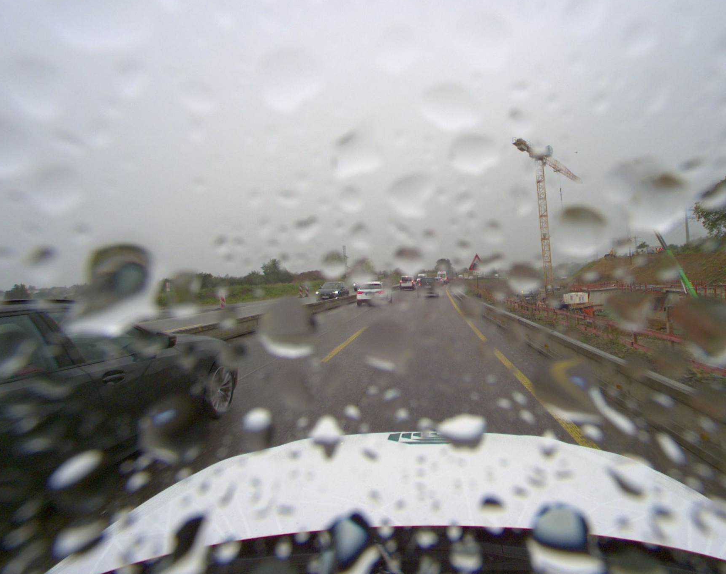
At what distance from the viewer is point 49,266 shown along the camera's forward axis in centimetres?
1586

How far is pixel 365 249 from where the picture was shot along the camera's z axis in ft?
75.2

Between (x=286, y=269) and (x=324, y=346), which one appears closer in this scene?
(x=324, y=346)

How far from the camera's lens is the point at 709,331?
31.1m

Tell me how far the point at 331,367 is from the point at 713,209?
95172 mm

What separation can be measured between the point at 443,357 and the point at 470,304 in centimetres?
1393

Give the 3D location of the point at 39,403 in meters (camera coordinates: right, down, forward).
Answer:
(-1.89, 0.68, 2.74)

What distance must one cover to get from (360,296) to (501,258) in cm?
969

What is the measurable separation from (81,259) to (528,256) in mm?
22426

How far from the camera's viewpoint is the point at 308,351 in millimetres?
8977

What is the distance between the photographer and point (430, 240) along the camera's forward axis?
2666cm

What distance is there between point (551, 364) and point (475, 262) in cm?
2025

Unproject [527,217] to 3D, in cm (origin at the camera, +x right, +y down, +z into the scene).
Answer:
(1054, -437, 2481)

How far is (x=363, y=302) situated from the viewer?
23.6 metres

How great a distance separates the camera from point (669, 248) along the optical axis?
35.3 m

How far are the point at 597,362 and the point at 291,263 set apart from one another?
37021 mm

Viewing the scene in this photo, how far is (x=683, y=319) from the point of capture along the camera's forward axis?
32.1 metres

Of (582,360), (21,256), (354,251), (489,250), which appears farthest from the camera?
(489,250)

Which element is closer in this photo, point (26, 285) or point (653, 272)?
point (26, 285)

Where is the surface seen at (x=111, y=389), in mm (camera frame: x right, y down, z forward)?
(-1825, 742, 3331)

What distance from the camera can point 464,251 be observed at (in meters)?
26.3

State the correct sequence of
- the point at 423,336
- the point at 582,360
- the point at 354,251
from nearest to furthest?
the point at 582,360 → the point at 423,336 → the point at 354,251

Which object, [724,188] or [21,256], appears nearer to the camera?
[21,256]
